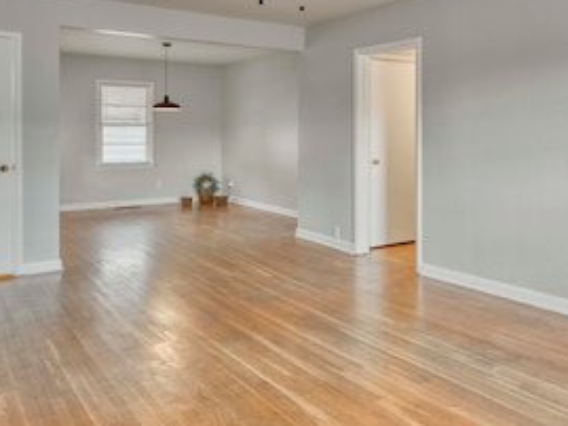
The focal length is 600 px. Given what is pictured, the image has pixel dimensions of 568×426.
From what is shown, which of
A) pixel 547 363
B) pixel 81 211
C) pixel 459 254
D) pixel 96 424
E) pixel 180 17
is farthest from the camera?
pixel 81 211

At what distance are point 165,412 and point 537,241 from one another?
2935 millimetres

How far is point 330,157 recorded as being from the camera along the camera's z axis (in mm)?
6686

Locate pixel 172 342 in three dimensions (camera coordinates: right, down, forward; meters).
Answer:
(-0.68, 0.77, 3.96)

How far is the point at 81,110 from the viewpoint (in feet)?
32.4

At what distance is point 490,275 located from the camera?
491 centimetres

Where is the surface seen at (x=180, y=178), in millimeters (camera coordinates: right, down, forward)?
(-1789, -681, 10767)

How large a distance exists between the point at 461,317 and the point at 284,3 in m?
3.32

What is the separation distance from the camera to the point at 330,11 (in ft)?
19.7

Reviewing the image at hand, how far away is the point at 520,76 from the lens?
4441 mm

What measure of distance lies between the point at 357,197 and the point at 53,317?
3156 mm

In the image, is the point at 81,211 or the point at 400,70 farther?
the point at 81,211

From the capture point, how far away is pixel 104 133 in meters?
10.1

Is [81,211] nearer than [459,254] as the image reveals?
No

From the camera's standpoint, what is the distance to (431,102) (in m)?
5.29

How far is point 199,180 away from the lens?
10.5 meters

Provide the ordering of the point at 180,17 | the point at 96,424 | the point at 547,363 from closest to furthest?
the point at 96,424, the point at 547,363, the point at 180,17

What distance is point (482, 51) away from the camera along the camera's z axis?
473 centimetres

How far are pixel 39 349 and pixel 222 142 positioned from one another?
291 inches

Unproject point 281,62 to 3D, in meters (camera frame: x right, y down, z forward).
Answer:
(-0.02, -2.35, 9.03)

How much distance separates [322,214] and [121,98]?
16.0 ft

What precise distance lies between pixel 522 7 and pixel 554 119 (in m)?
0.91

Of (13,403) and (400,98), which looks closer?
(13,403)
